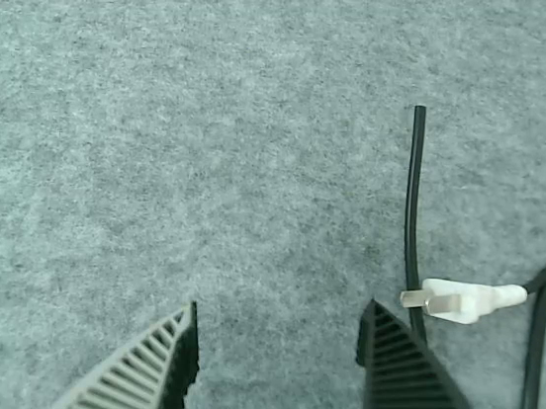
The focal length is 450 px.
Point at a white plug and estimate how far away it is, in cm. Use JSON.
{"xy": [458, 301], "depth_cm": 16.7}
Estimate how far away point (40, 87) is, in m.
0.215
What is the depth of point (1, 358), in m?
0.157
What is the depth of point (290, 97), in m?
0.227
